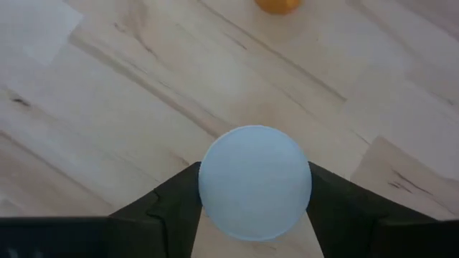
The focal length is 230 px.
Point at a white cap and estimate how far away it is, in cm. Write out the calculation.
Location: (254, 171)
Edge pixels: (254, 125), (254, 240)
Span in pixels = 240 - 125 = 115 px
Actual span ≈ 4.4 cm
Depth = focal length * actual span / span in pixels = 230 * 4.4 / 115 = 8.8 cm
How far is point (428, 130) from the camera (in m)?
0.159
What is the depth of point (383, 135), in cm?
15.8
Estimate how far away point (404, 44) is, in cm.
16.2
